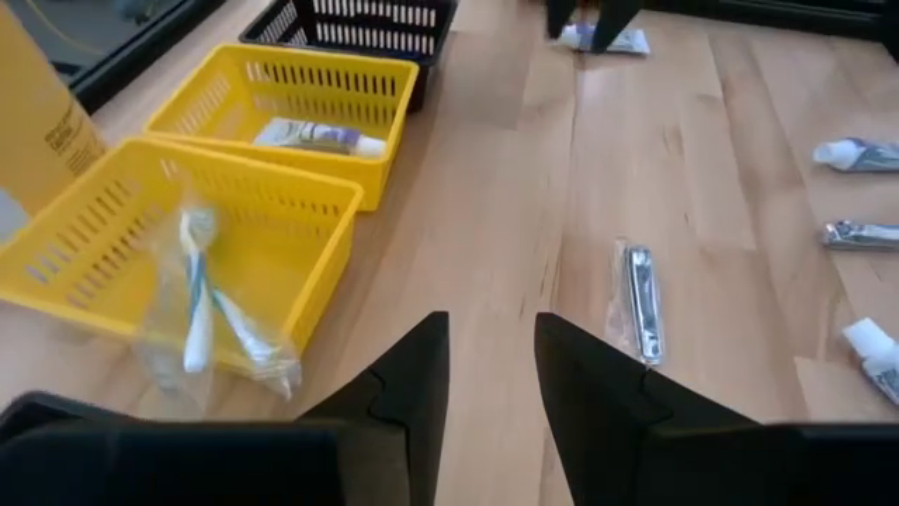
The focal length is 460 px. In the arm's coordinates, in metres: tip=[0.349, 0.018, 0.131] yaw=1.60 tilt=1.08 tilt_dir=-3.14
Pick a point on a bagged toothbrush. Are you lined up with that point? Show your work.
Bagged toothbrush: pixel (197, 294)
Where the gripper would land if lowered straight down: (460, 492)
Offset right in the image ~ -0.118 m
Offset up in the image ~ 0.059 m
Image right, in the arm's axes = (cos(yaw), sin(yaw)) = (cos(1.60), sin(1.60)) = (-0.029, 1.000)
Image up, in the arm's axes = (-sin(yaw), cos(yaw)) = (-1.000, -0.029)
Move = offset right * image right + offset up * image up = -0.118 * (-0.029, 1.000) + 0.059 * (-1.000, -0.029) = (-0.056, -0.120) m
New position = tip + move = (0.349, 0.018) + (-0.056, -0.120) = (0.293, -0.102) m
Distance to move = sqrt((-0.056)**2 + (-0.120)**2) = 0.132 m
Lined up (within 0.02 m)? 0.132 >= 0.02, so no
